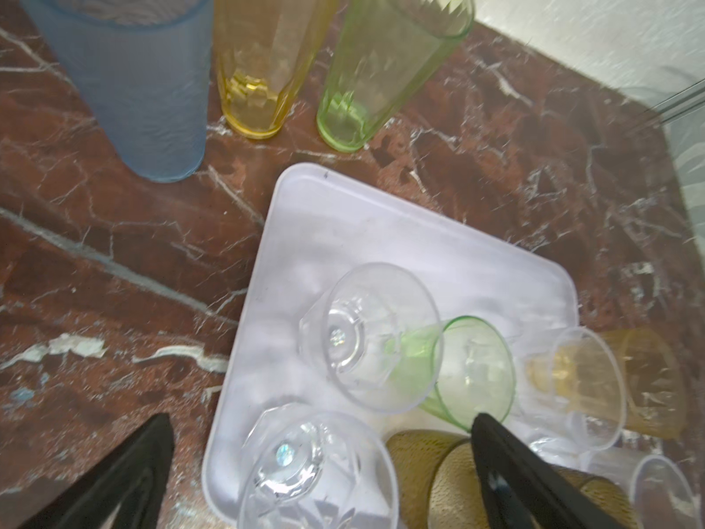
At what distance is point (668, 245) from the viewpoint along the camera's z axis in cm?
55.4

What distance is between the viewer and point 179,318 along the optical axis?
21.3cm

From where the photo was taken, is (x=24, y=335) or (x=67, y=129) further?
(x=67, y=129)

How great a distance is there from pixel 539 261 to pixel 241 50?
38.2 centimetres

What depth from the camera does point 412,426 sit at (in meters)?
0.275

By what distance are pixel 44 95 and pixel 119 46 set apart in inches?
6.68

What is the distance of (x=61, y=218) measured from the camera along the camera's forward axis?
0.636 ft

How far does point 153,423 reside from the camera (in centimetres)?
8.3

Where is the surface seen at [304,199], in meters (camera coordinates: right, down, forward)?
(-0.046, -0.057, 0.276)

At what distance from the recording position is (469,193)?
38.0 centimetres

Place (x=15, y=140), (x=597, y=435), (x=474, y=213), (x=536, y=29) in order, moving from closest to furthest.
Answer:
(x=15, y=140)
(x=597, y=435)
(x=474, y=213)
(x=536, y=29)

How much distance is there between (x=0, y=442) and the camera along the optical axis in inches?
6.24

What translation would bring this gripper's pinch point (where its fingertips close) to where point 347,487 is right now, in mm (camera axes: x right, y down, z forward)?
(4, 116, 142)

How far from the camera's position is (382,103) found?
248 mm

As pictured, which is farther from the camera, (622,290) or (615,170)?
(615,170)

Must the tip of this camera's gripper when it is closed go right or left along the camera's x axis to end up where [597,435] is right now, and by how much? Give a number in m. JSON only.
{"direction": "right", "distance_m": 0.197}

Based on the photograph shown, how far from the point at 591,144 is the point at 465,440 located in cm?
53.8

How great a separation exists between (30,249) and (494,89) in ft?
1.810

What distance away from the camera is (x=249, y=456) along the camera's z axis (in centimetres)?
21.2

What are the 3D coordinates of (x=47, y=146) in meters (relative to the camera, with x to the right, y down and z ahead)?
(-0.228, -0.083, 0.199)

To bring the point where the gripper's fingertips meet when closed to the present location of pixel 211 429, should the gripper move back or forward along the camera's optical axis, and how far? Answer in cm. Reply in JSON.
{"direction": "forward", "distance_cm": 11.2}

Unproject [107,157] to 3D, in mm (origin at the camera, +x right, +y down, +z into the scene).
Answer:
(-194, -79, 215)

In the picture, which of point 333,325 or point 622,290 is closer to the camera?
point 333,325

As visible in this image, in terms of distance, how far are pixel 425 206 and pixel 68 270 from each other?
0.328m

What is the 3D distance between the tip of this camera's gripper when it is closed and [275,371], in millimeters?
150

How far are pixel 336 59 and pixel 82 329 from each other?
26.7 cm

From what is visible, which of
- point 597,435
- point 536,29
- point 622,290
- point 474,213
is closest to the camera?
point 597,435
